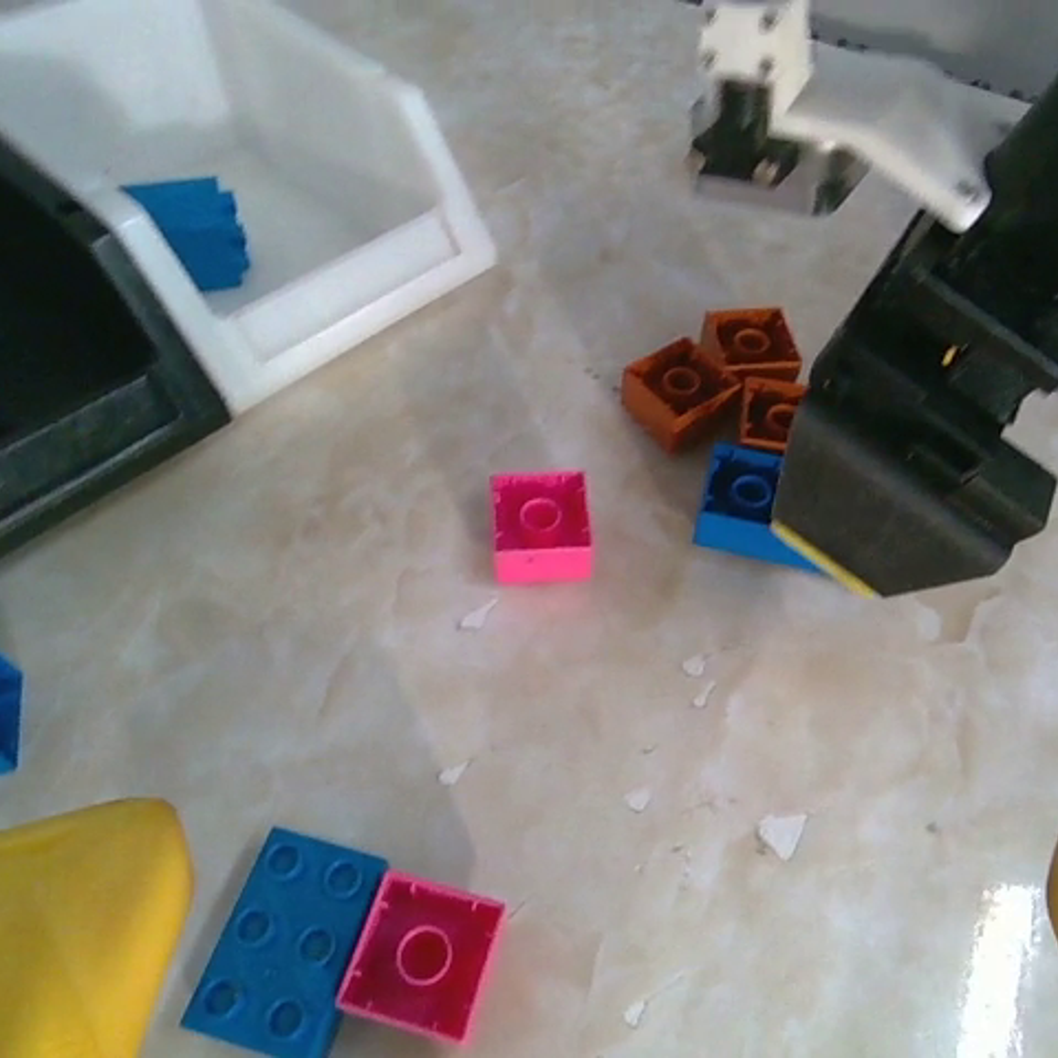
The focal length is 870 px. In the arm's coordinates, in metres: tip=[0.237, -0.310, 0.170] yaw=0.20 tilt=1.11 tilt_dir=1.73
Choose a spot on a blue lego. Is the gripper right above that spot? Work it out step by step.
Blue lego: at (285, 940)
Spot straight below the gripper: (566, 1043)
Offset right in the picture: about -0.070 m
Offset up in the picture: about 0.018 m
Picture right, in the arm's axes = (cos(yaw), sin(yaw)) = (cos(0.20), sin(0.20)) = (0.980, 0.199)
Picture up, in the arm's axes = (-sin(yaw), cos(yaw)) = (-0.199, 0.980)
Move = offset right * picture right + offset up * picture up = -0.070 * (0.980, 0.199) + 0.018 * (-0.199, 0.980) = (-0.072, 0.004) m
Goal = tip + move = (0.237, -0.310) + (-0.072, 0.004) = (0.165, -0.306) m
Distance to move = sqrt((-0.072)^2 + 0.004^2) = 0.072 m
Lined up (within 0.02 m)? 0.072 >= 0.02, so no
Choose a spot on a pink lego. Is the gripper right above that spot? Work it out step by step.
Pink lego: at (424, 953)
Spot straight below the gripper: (566, 1043)
Offset right in the picture: about -0.036 m
Offset up in the picture: about 0.015 m
Picture right, in the arm's axes = (cos(yaw), sin(yaw)) = (cos(0.20), sin(0.20)) = (0.980, 0.199)
Picture up, in the arm's axes = (-sin(yaw), cos(yaw)) = (-0.199, 0.980)
Move = offset right * picture right + offset up * picture up = -0.036 * (0.980, 0.199) + 0.015 * (-0.199, 0.980) = (-0.038, 0.008) m
Goal = tip + move = (0.237, -0.310) + (-0.038, 0.008) = (0.199, -0.302) m
Distance to move = sqrt((-0.038)^2 + 0.008^2) = 0.039 m
Lined up (within 0.02 m)? 0.039 >= 0.02, so no
